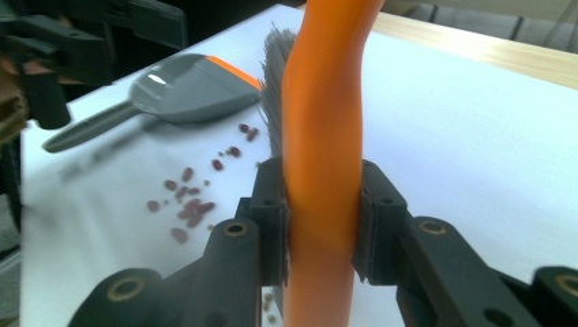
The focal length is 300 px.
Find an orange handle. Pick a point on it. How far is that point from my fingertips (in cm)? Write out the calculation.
Where the fingertips would meet: at (311, 185), depth ≈ 11.2 cm
Orange handle: at (322, 79), depth ≈ 7.4 cm
Ahead = object depth - fingertip depth = 7.4 - 11.2 = -3.8 cm
Right of the fingertips ≈ 0.0 cm
Down from the fingertips ≈ -2.9 cm
Distance = √(ahead² + right² + down²) = √((-3.8)² + 0.0² + (-2.9)²) = 4.8 cm
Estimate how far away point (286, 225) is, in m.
0.081
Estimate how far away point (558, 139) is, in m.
0.243
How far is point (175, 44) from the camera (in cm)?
19.2
